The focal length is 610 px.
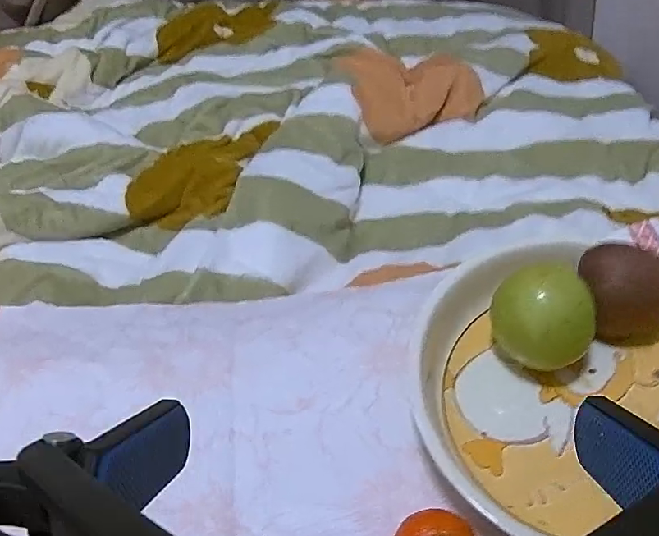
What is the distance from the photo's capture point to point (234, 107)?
840 mm

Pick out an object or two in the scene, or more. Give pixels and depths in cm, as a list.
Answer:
- rumpled green-striped flowered quilt [216, 121]: 82.0 cm
- green round fruit [542, 318]: 28.4 cm
- brown egg-shaped fruit [630, 291]: 30.3 cm
- cream plate [462, 483]: 23.6 cm

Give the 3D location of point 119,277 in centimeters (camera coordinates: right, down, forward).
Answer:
(-22.9, 1.0, 64.0)

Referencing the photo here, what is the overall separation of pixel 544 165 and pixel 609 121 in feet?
0.537

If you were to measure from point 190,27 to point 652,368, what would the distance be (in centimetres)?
99.0

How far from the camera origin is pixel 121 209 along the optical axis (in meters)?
0.687

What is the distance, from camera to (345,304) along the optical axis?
1.201 ft

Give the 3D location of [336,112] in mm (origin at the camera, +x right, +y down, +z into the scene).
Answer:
(8, -198, 765)

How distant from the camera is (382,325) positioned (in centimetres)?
34.2

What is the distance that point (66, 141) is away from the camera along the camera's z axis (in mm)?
774

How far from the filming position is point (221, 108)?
83.6cm

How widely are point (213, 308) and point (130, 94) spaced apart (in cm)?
65.0

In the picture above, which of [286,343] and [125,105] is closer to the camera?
[286,343]

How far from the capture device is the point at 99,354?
329 millimetres

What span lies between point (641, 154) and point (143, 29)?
0.855m

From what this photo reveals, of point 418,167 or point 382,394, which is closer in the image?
point 382,394

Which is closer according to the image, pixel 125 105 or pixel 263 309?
pixel 263 309

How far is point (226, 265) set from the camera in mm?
586
